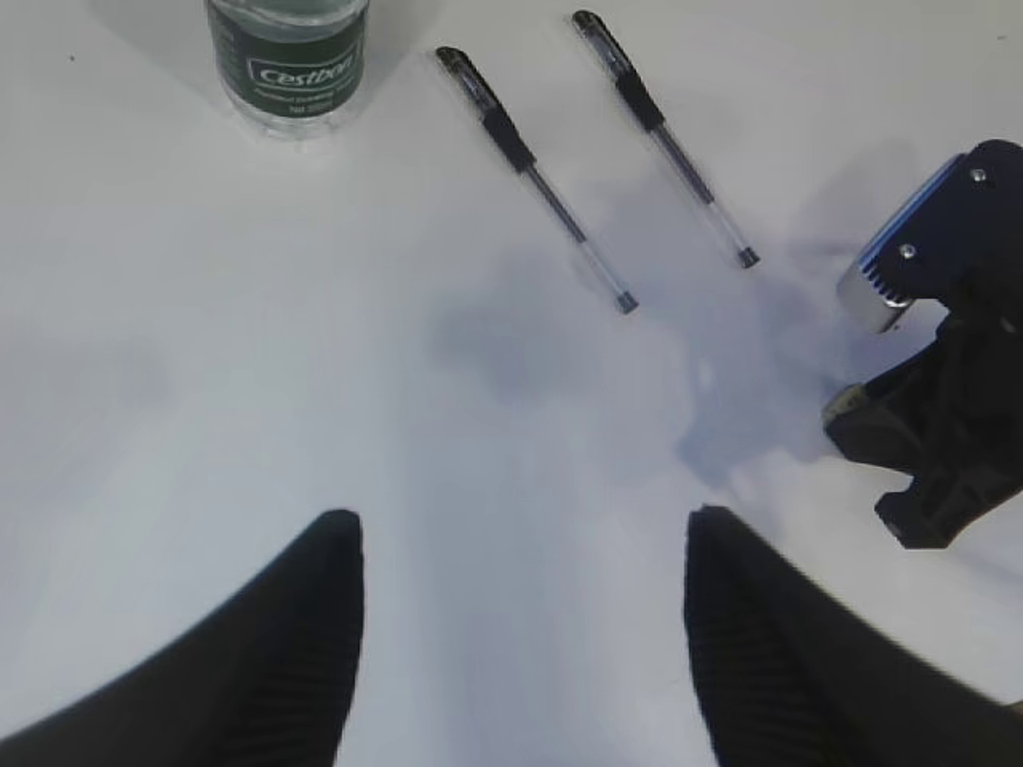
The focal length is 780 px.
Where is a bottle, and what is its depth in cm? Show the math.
Location: (290, 55)
Opposite edges: (219, 69), (362, 69)
Apparent size = 362 - 219 = 143 px
True size ~ 5.4 cm
Depth = focal length * true size / apparent size = 780 * 5.4 / 143 = 29.5 cm
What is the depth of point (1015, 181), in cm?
23.9
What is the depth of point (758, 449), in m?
0.368
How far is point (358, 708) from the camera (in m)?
0.308
